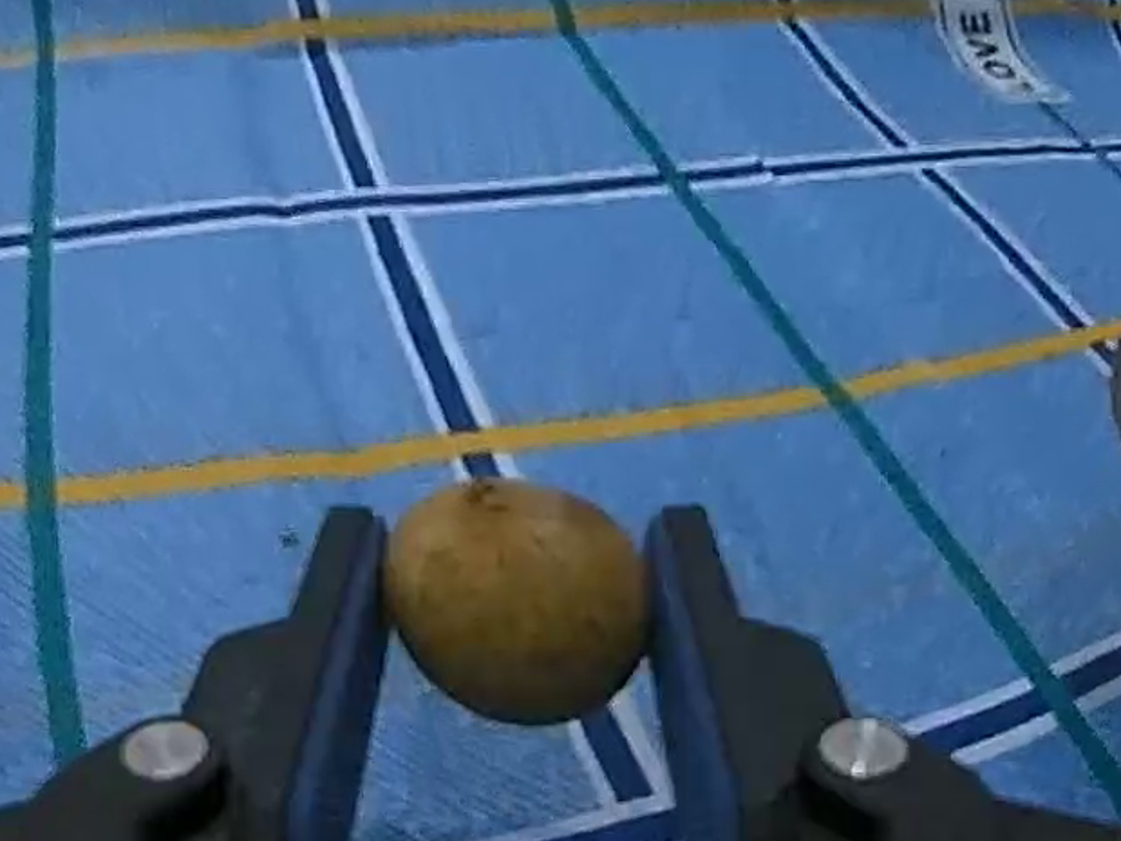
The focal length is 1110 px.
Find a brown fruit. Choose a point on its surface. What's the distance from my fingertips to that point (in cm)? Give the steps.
Where the fingertips would meet: pixel (511, 550), depth ≈ 13.1 cm
Brown fruit: pixel (521, 604), depth ≈ 10.4 cm
Ahead = object depth − fingertip depth = 10.4 − 13.1 = -2.7 cm
Right of the fingertips ≈ 0.1 cm
Down from the fingertips ≈ -0.2 cm
Distance = √(ahead² + right² + down²) = √((-2.7)² + 0.1² + (-0.2)²) = 2.7 cm
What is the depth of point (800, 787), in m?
0.076
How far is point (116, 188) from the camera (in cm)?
25.1
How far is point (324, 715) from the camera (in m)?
0.084
